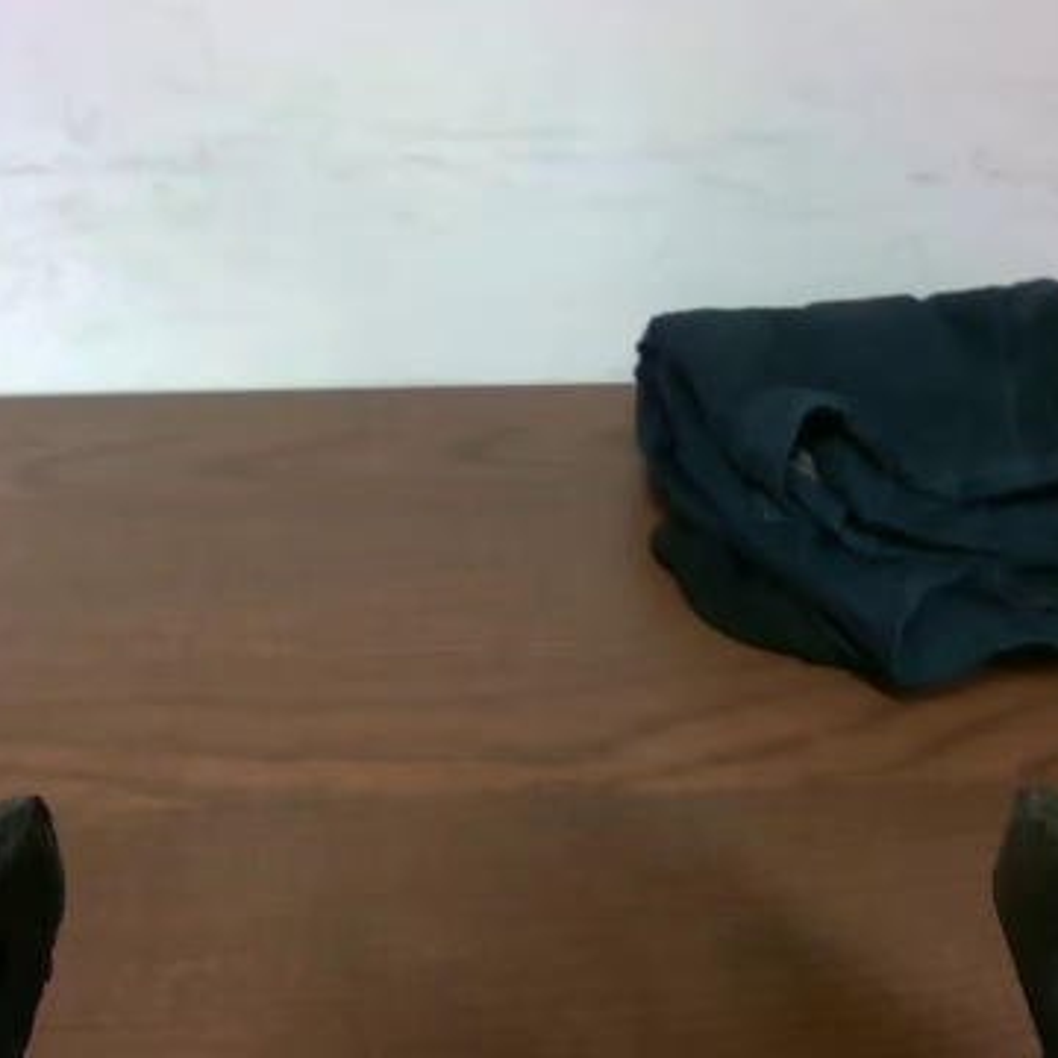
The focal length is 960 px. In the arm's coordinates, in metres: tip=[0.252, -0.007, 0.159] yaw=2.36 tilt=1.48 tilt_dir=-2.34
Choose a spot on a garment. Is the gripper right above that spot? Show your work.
Garment: at (962, 483)
Spot straight below the gripper: below the picture
Gap right in the picture ≈ 0.176 m
Gap up in the picture ≈ 0.286 m
Picture right, in the arm's axes = (cos(yaw), sin(yaw)) = (cos(2.36), sin(2.36)) = (-0.710, 0.704)
Picture up, in the arm's axes = (-sin(yaw), cos(yaw)) = (-0.704, -0.710)
Move = gap right × picture right + gap up × picture up = 0.176 × (-0.710, 0.704) + 0.286 × (-0.704, -0.710) = (-0.326, -0.079) m
Target = tip + move = (0.252, -0.007) + (-0.326, -0.079) = (-0.074, -0.086) m
Length of the move = √((-0.326)² + (-0.079)²) = 0.335 m
Lined up (within 0.02 m)? 0.335 ≥ 0.02, so no
